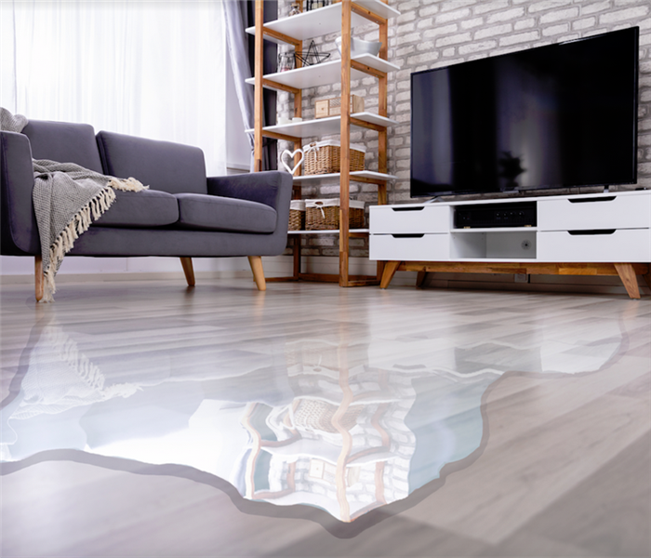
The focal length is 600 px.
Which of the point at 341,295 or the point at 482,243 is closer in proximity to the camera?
the point at 341,295

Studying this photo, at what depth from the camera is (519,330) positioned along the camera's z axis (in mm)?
1571

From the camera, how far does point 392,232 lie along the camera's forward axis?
3.43 meters

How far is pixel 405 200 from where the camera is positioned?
3.97 metres

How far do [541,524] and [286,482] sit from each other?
211 millimetres

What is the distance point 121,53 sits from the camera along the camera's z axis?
3926mm

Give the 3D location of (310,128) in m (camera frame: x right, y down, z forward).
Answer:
(-0.10, -1.02, 4.10)

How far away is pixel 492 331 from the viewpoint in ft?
5.06

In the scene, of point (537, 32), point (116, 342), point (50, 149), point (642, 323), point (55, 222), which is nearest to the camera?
point (116, 342)

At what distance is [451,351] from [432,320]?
1.90 feet

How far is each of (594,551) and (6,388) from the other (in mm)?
805

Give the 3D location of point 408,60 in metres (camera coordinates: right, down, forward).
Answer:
(0.55, -1.44, 3.98)

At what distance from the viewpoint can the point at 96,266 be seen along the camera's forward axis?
392 cm

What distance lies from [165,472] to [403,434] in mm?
263

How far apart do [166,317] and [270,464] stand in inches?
51.7

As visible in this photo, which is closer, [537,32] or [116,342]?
[116,342]

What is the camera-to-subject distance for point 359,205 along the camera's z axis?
12.9ft

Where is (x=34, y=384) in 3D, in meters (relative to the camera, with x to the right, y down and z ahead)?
(-0.44, 0.16, 0.91)

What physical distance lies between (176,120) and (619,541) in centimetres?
424

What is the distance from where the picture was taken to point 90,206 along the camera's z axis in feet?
7.75

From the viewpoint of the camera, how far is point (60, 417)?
28.9 inches

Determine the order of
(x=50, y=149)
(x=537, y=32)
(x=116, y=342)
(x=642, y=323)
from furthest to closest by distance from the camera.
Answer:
(x=537, y=32), (x=50, y=149), (x=642, y=323), (x=116, y=342)

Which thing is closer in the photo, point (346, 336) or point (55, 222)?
point (346, 336)
